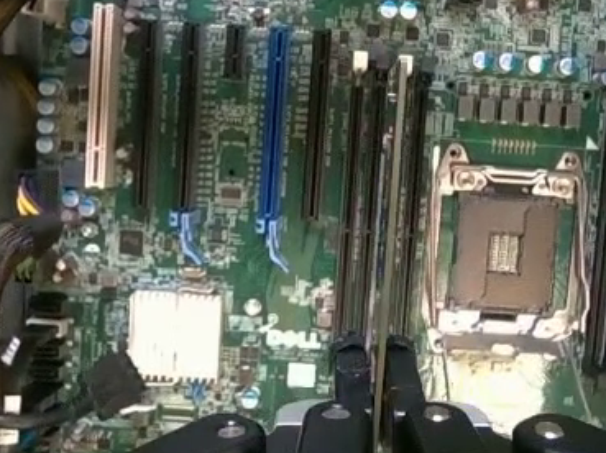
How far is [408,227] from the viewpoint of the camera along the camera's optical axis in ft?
1.02

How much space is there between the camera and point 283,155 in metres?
0.31

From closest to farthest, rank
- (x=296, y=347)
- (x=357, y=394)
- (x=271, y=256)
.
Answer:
(x=357, y=394) → (x=271, y=256) → (x=296, y=347)

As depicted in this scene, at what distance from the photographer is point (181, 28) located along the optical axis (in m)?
0.31

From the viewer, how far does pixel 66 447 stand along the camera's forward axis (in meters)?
0.33

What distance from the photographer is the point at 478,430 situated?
0.11 meters

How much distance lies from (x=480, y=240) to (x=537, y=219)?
30mm

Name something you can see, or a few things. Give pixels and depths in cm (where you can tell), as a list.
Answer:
- CPU socket (503,248): 31.3 cm
- ram (390,204)

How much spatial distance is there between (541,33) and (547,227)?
9.3 centimetres

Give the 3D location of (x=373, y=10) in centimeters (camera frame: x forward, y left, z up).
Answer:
(30.2, -3.4, 10.3)

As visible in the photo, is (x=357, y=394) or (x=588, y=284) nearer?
(x=357, y=394)

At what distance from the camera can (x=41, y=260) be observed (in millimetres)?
311

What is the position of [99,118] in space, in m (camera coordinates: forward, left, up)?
(0.299, 0.094, 0.050)

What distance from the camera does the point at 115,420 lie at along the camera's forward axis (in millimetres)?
332

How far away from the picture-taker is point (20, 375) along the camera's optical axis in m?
0.29

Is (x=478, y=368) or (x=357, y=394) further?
(x=478, y=368)

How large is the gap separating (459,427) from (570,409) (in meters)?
0.25

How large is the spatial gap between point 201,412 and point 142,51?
17.8 centimetres
